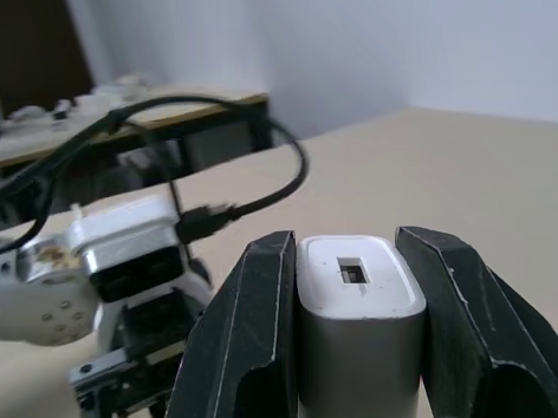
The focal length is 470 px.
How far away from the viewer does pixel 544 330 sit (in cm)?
6.2

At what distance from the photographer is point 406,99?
0.942 m

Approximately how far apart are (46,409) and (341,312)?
0.340m

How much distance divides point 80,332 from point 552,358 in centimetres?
31.6

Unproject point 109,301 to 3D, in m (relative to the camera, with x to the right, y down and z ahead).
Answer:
(-0.084, 0.046, 0.240)

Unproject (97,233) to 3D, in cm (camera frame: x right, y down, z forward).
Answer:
(-8.9, 1.2, 23.5)

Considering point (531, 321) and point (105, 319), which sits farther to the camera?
point (105, 319)

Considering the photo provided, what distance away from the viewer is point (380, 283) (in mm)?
82

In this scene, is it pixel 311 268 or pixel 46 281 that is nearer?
pixel 311 268

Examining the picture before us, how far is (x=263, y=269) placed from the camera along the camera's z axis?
0.075 m

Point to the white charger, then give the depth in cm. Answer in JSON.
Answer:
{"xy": [357, 328], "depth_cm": 7.3}

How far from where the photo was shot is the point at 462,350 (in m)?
0.063

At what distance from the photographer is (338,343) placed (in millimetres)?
75

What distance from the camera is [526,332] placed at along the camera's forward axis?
2.40 inches

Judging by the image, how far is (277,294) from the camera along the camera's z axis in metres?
0.069

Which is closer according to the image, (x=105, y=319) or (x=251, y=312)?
(x=251, y=312)
